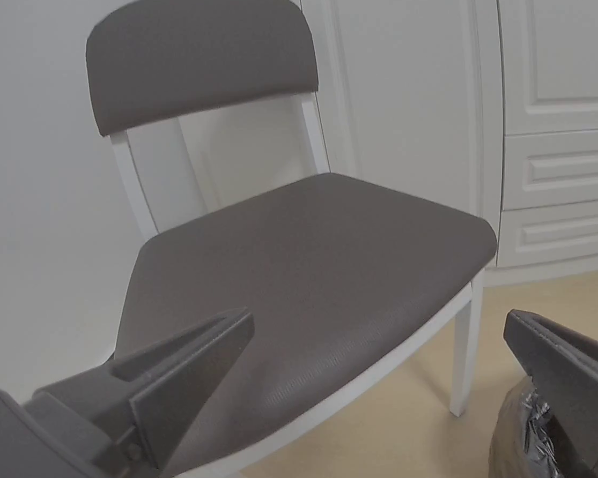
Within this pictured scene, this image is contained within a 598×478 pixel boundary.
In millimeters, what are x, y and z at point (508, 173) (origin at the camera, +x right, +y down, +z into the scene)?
(455, -129, 484)

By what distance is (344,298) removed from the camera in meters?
0.226

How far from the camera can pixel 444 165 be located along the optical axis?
531 millimetres

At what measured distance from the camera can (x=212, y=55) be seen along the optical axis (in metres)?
0.386

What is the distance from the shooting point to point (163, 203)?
930 mm

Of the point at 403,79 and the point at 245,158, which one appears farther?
the point at 245,158

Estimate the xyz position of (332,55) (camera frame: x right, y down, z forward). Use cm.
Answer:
(5.1, -36.9, 48.5)

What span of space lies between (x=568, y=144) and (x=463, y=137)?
25.3 cm

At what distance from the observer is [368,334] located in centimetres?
19.3

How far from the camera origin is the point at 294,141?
621mm

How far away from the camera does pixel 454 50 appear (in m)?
0.392

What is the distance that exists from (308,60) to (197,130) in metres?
0.382

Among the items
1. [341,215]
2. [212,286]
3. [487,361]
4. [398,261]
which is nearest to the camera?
[398,261]

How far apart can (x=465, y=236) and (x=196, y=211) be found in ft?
3.273

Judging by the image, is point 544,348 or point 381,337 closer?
point 544,348

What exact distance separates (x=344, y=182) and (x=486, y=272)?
521 mm

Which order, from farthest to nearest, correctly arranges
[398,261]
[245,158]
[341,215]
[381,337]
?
[245,158], [341,215], [398,261], [381,337]

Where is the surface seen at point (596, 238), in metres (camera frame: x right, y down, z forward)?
(0.776, 0.047, 0.477)

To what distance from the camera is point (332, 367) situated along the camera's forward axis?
0.598ft

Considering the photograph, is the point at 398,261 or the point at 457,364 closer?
the point at 398,261

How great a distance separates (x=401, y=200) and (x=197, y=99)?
349 millimetres

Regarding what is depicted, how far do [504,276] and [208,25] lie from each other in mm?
899

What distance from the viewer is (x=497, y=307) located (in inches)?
24.34
